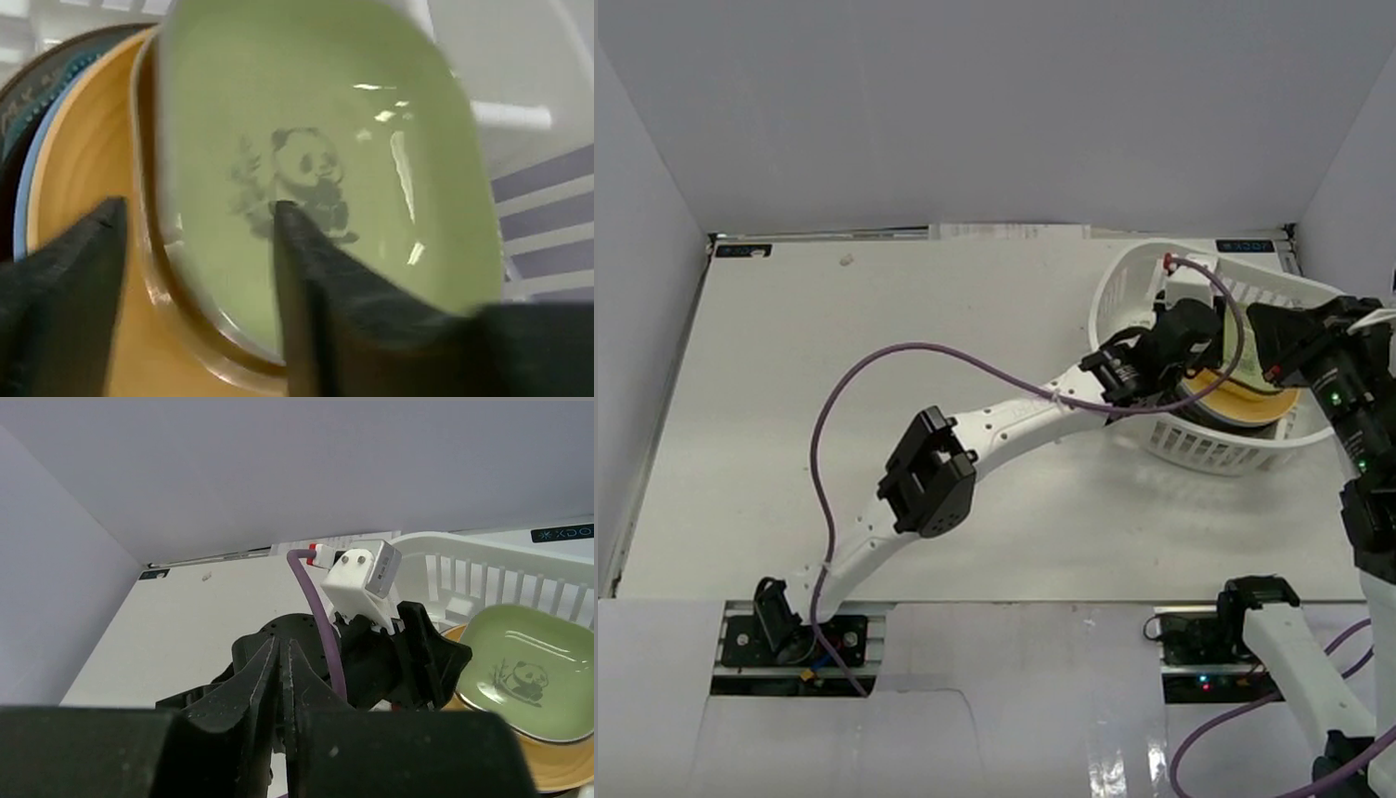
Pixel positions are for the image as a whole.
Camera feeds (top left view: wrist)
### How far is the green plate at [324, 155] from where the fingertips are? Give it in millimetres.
Approximately 95 millimeters.

